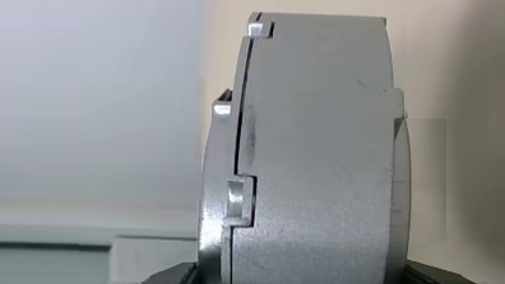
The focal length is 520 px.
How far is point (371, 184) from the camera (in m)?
0.086
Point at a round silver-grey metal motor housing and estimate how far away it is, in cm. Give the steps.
Pixel: (306, 208)
Edges: (200, 212), (409, 225)
Apparent size = √((409 − 200)² + (225 − 212)²) = 209 px
True size ≈ 3.7 cm
Depth = focal length × true size ÷ apparent size = 520 × 3.7 ÷ 209 = 9.2 cm
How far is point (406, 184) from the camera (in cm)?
8.8
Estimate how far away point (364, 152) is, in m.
0.088
